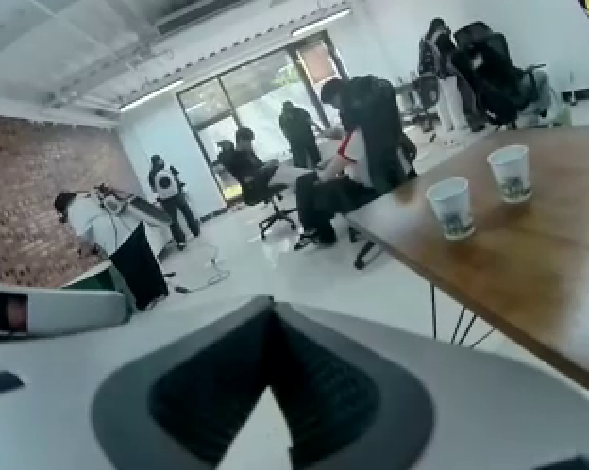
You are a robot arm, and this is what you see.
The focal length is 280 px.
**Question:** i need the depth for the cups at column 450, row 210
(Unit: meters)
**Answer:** 0.46

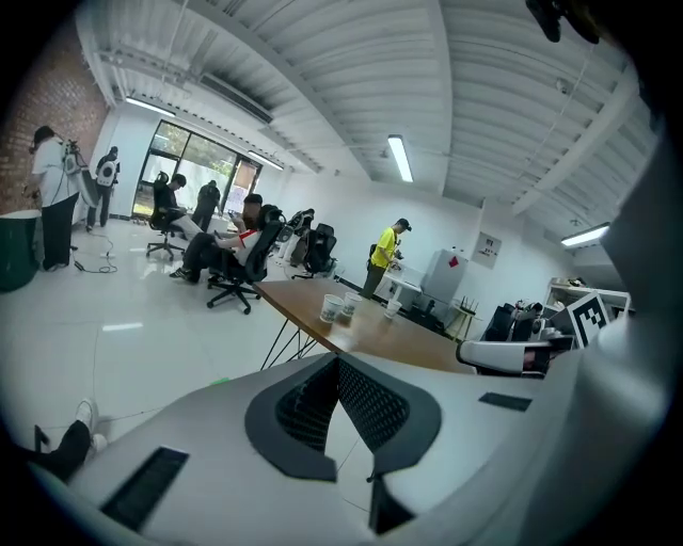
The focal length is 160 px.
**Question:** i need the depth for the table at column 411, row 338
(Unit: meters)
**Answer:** 0.70

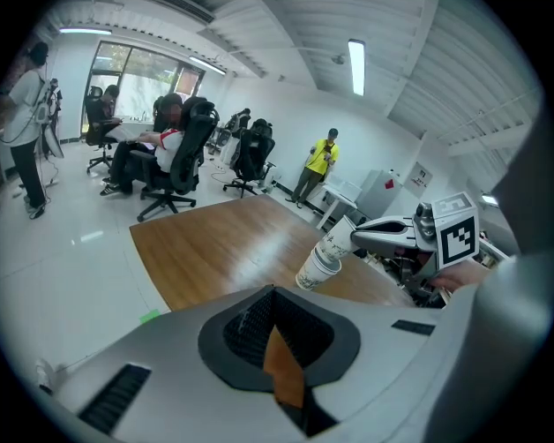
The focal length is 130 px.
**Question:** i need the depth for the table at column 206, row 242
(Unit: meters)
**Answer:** 0.30

